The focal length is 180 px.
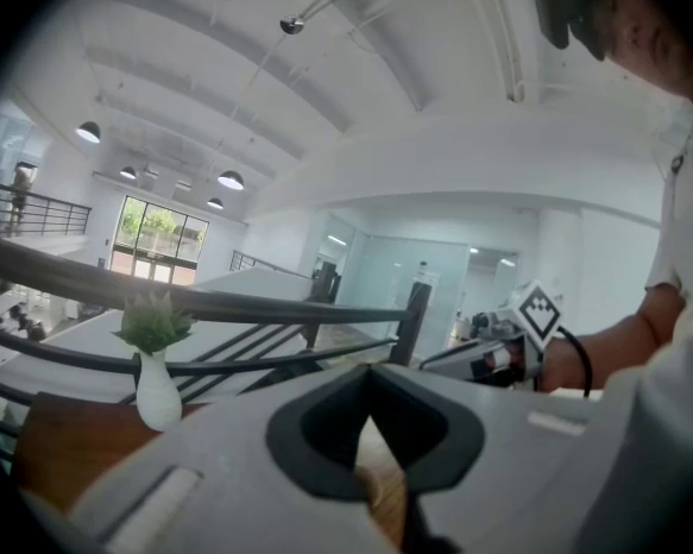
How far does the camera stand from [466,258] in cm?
294.2

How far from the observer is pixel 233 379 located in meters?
1.71

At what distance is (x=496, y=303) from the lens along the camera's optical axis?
2695 millimetres

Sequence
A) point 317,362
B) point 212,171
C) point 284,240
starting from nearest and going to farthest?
point 317,362 → point 284,240 → point 212,171

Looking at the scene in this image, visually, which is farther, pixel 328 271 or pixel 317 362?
pixel 328 271

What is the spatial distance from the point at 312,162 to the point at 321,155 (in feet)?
0.95

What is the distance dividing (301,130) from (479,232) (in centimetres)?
401.2

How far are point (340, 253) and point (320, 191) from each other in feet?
5.44

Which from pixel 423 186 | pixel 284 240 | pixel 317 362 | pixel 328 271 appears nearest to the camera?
pixel 423 186

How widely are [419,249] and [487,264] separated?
1.47 m

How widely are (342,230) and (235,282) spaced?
9.165 feet

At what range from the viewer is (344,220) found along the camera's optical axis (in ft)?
12.79

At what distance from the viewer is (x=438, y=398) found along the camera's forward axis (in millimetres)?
61

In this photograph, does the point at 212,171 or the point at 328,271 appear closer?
the point at 328,271

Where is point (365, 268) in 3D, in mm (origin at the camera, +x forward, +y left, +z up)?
(4402, -469, 221)

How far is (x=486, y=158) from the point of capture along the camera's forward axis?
1199mm

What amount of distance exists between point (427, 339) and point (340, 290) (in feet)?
7.40

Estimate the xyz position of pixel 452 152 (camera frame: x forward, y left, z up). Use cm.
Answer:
(144.3, -106.0, 128.8)

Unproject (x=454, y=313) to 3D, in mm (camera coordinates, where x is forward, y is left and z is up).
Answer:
(2928, -1972, -674)

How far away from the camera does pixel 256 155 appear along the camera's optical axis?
12.443ft

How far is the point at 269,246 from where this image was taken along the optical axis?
439.8 cm

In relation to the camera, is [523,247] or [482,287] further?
[482,287]

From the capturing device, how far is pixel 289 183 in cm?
383.1
